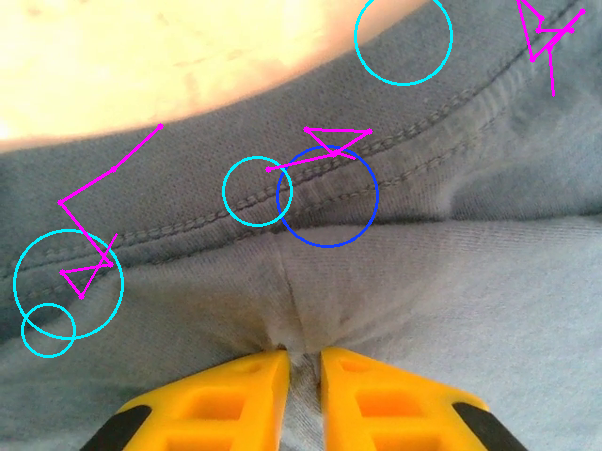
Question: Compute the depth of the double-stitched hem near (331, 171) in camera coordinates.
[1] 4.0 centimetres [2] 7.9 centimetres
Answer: 2

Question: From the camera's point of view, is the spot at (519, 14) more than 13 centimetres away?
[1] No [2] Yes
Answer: 1

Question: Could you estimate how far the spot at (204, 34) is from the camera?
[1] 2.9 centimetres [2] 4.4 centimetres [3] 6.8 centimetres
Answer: 3

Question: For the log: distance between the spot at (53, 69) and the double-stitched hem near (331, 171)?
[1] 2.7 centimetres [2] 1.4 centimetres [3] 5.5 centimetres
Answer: 3

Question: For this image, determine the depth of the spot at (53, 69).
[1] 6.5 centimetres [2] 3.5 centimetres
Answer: 1

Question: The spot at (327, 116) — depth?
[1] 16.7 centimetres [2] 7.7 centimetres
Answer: 2

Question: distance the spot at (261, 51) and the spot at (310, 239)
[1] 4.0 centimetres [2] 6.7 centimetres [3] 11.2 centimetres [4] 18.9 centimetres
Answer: 1

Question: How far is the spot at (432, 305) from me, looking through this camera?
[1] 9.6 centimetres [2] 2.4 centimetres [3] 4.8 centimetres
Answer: 1

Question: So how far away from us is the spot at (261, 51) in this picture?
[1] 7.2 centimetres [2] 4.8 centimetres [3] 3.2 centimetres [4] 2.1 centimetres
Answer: 1

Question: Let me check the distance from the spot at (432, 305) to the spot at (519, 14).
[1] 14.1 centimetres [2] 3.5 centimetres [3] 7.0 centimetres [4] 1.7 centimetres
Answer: 3

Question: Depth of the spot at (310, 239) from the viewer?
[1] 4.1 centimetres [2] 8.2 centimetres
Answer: 2

